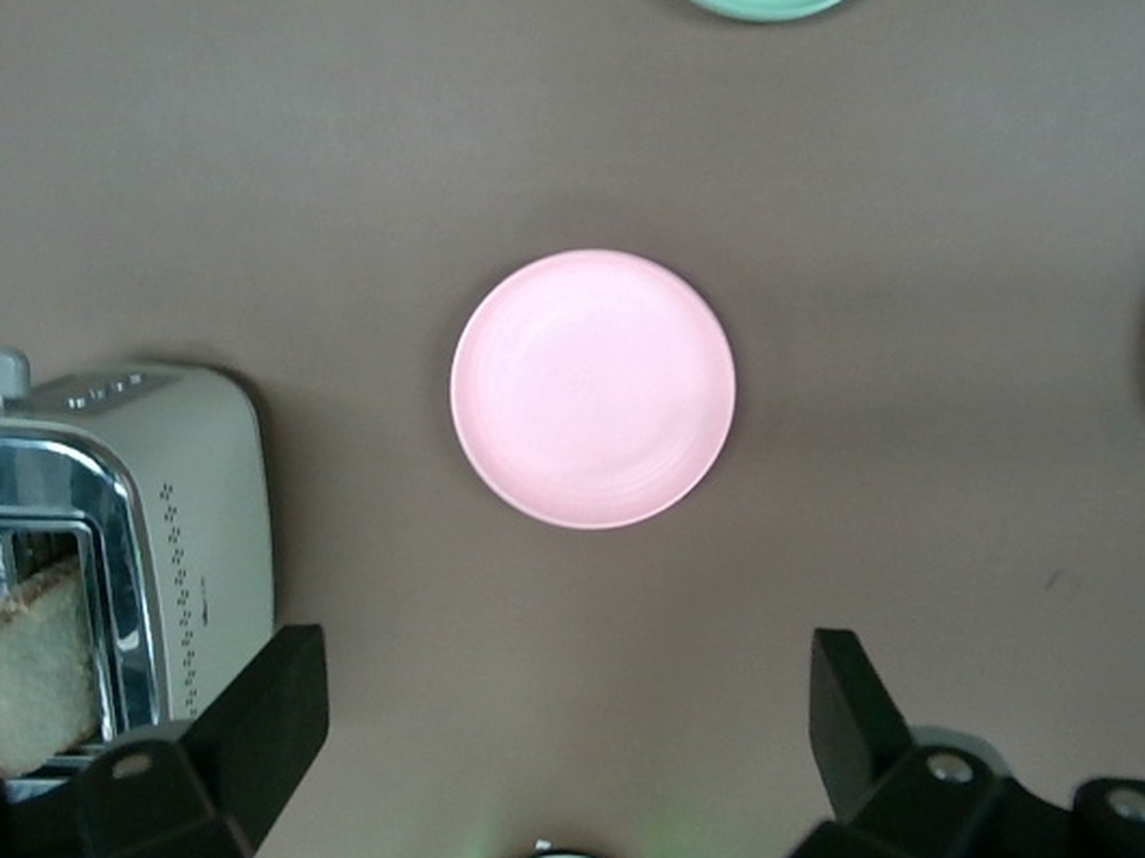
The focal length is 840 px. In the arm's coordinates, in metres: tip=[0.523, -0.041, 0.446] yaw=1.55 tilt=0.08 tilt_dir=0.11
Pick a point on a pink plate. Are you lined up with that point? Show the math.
Pink plate: at (593, 374)
Going straight down, the gripper lands at: (599, 348)
Error right in the image ≈ -0.006 m
Error up in the image ≈ -0.019 m
Image right, in the arm's axes = (cos(yaw), sin(yaw)) = (cos(1.55), sin(1.55)) = (0.021, 1.000)
Image up, in the arm's axes = (-sin(yaw), cos(yaw)) = (-1.000, 0.021)
Move = error right × image right + error up × image up = -0.006 × (0.021, 1.000) + (-0.019) × (-1.000, 0.021) = (0.019, -0.006) m
New position = tip + move = (0.523, -0.041) + (0.019, -0.006) = (0.542, -0.047) m
Length of the move = √(0.019² + (-0.006)²) = 0.01992 m
Lined up (within 0.02 m)? 0.01992 < 0.02, so yes
